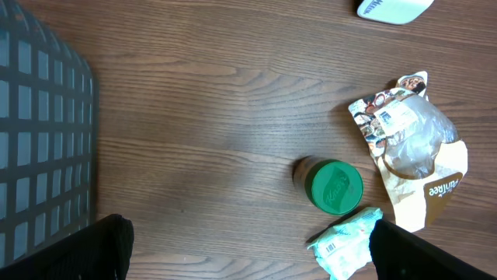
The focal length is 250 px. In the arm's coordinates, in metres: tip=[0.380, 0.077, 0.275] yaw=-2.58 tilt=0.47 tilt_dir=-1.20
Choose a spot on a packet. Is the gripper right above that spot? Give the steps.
Packet: pixel (418, 150)
Going straight down, the gripper lands at: (230, 163)
Error right in the image ~ 0.266 m
Error up in the image ~ 0.023 m
Image right, in the arm's axes = (cos(yaw), sin(yaw)) = (cos(-2.58), sin(-2.58)) = (-0.846, -0.533)
Image up, in the arm's axes = (-sin(yaw), cos(yaw)) = (0.533, -0.846)
Move = error right * image right + error up * image up = 0.266 * (-0.846, -0.533) + 0.023 * (0.533, -0.846) = (-0.213, -0.161) m
Goal = tip + move = (0.380, 0.077) + (-0.213, -0.161) = (0.167, -0.084) m
Distance to move = sqrt((-0.213)**2 + (-0.161)**2) = 0.267 m
Lined up (within 0.02 m)? 0.267 >= 0.02, so no
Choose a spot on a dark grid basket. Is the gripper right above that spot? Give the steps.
Dark grid basket: pixel (49, 90)
Going straight down, the gripper lands at: (230, 163)
Error right in the image ~ -0.165 m
Error up in the image ~ 0.077 m
Image right, in the arm's axes = (cos(yaw), sin(yaw)) = (cos(-2.58), sin(-2.58)) = (-0.846, -0.533)
Image up, in the arm's axes = (-sin(yaw), cos(yaw)) = (0.533, -0.846)
Move = error right * image right + error up * image up = -0.165 * (-0.846, -0.533) + 0.077 * (0.533, -0.846) = (0.181, 0.023) m
Goal = tip + move = (0.380, 0.077) + (0.181, 0.023) = (0.561, 0.100) m
Distance to move = sqrt(0.181**2 + 0.023**2) = 0.182 m
Lined up (within 0.02 m)? 0.182 >= 0.02, so no
